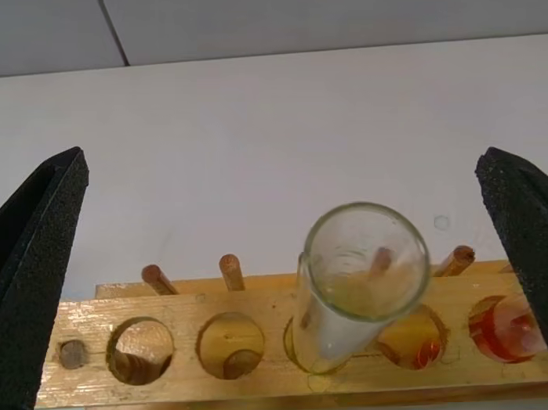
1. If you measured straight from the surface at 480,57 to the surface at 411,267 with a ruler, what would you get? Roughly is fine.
31 centimeters
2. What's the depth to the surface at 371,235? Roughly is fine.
8 centimeters
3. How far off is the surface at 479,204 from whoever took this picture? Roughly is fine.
29 centimeters
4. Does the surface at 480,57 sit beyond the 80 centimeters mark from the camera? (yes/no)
No
